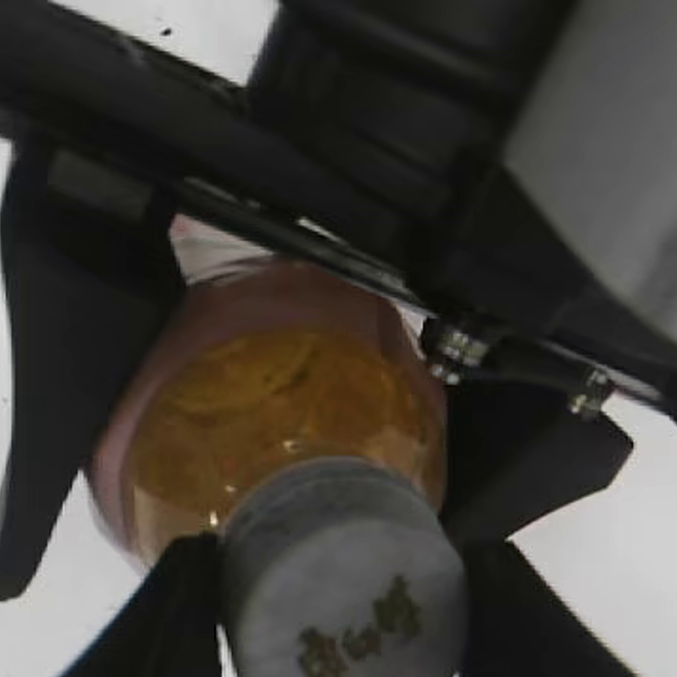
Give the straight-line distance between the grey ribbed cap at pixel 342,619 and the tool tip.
0.8 in.
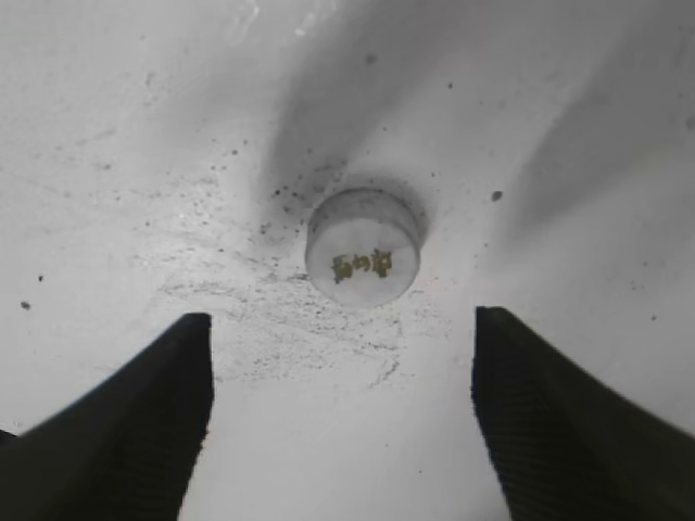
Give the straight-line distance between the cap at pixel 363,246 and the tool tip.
1.0 in.
